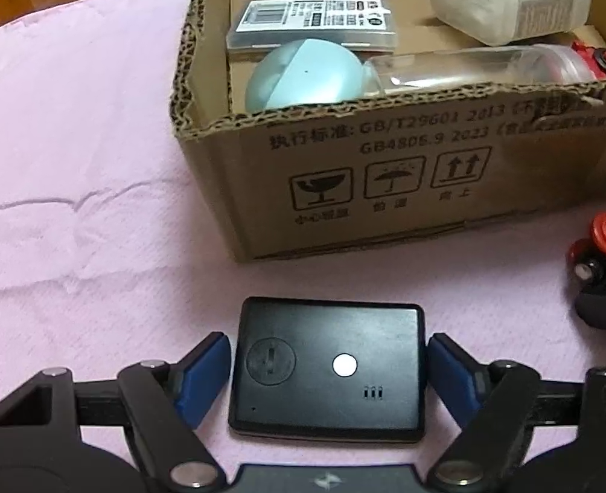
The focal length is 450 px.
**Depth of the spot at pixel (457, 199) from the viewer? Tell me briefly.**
I'd estimate 160 mm.

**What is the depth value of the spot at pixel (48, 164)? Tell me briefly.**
I'd estimate 215 mm.

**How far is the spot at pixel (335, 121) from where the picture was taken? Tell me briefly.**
Close to 117 mm.

